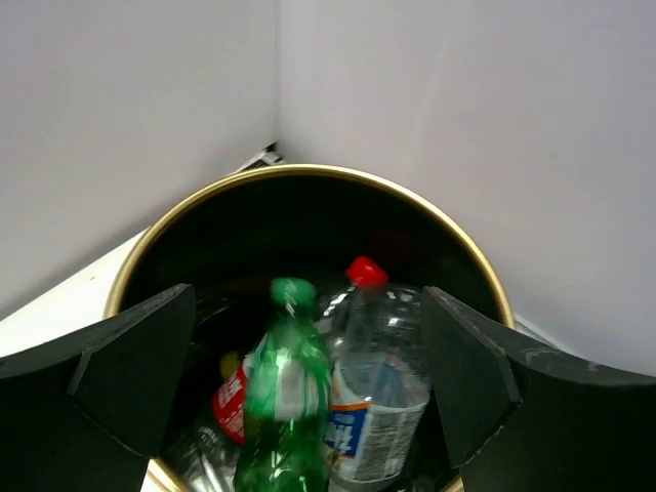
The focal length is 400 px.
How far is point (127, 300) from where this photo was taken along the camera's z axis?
8.79 inches

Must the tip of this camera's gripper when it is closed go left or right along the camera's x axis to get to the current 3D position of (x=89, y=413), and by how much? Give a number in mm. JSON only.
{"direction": "left", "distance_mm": 43}

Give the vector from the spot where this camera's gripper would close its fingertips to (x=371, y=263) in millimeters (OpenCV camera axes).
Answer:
(47, -5, 180)

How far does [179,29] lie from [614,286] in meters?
0.58

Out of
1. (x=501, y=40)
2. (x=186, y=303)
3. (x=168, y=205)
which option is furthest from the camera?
(x=168, y=205)

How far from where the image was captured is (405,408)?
26.9 cm

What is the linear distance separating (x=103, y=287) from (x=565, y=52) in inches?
22.25

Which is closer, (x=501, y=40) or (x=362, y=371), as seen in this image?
(x=362, y=371)

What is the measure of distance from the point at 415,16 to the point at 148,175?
384 mm

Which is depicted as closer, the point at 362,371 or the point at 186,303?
the point at 186,303

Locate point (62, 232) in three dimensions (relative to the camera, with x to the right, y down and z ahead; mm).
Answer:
(-315, -22, 486)

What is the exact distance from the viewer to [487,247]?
54.1 cm

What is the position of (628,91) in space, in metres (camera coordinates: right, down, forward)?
(0.268, -0.137, 0.346)

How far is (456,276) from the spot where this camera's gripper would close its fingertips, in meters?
0.15

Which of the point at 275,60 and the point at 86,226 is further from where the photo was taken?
the point at 275,60

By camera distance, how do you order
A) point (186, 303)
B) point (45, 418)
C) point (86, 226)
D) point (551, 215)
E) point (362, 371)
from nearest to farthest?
point (45, 418) < point (186, 303) < point (362, 371) < point (551, 215) < point (86, 226)

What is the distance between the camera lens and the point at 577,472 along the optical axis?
0.06 metres

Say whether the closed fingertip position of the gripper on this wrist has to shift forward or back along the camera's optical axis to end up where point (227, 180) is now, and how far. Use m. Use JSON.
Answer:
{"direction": "forward", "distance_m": 0.123}

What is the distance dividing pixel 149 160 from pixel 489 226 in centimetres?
45.3

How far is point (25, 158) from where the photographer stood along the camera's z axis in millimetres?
407

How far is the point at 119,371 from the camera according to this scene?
9.6 cm

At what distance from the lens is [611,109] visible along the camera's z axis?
0.36m

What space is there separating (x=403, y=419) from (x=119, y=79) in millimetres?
441

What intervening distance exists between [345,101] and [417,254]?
34.2 cm

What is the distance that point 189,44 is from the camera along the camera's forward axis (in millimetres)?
477

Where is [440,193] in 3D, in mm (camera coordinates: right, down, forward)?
(162, -77, 543)

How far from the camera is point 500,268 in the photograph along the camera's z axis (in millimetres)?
545
